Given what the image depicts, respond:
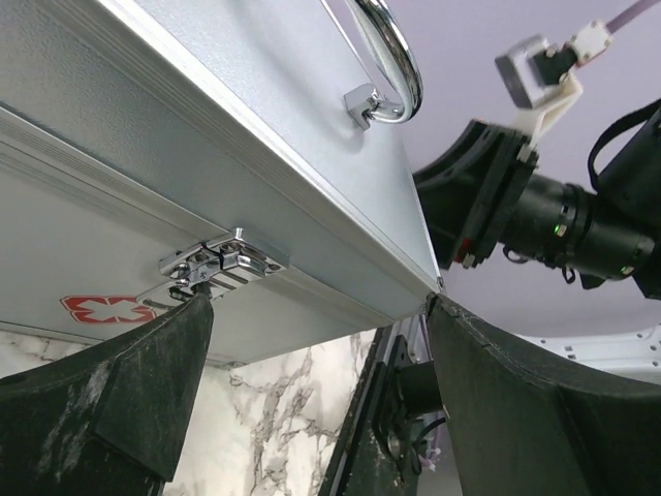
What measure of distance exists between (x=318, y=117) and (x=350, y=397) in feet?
1.131

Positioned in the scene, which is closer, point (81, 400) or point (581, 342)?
point (81, 400)

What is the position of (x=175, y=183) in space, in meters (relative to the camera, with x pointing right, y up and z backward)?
(-0.043, 0.019, -0.109)

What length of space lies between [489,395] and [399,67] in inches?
4.17

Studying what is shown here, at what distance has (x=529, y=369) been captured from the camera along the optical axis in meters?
0.078

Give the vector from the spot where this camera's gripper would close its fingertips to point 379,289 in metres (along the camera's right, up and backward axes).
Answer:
(0.029, 0.001, -0.048)

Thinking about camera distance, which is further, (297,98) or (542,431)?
(297,98)

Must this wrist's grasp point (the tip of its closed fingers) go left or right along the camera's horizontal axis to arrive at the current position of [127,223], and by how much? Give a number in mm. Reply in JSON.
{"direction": "left", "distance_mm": 56}

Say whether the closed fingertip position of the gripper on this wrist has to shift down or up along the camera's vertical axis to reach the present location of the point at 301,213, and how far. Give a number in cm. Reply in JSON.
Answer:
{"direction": "up", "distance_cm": 3.2}

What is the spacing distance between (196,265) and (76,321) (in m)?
0.083

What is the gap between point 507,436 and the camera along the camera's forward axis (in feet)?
0.265

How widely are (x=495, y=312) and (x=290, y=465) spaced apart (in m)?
0.586

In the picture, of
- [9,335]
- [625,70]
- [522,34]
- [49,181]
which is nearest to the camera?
[49,181]

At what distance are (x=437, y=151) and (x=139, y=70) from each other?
0.668 meters

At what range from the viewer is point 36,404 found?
6.3 centimetres

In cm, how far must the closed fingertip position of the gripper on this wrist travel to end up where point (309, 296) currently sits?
4.4

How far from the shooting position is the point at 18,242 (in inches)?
4.87

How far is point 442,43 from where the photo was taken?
0.634 meters

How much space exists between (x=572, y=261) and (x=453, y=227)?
8.9 cm

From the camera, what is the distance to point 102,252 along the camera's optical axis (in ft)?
0.444

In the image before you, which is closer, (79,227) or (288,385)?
(79,227)

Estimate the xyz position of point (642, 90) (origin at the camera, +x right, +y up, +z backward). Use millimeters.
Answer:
(432, 227, -558)

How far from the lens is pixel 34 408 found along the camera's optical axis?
6.3 centimetres

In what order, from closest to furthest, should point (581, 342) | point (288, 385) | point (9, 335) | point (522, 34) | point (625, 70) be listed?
point (9, 335), point (288, 385), point (581, 342), point (625, 70), point (522, 34)

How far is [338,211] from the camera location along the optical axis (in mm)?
136

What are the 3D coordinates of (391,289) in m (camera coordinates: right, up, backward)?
(0.029, -0.018, -0.199)

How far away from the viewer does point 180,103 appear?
0.294 ft
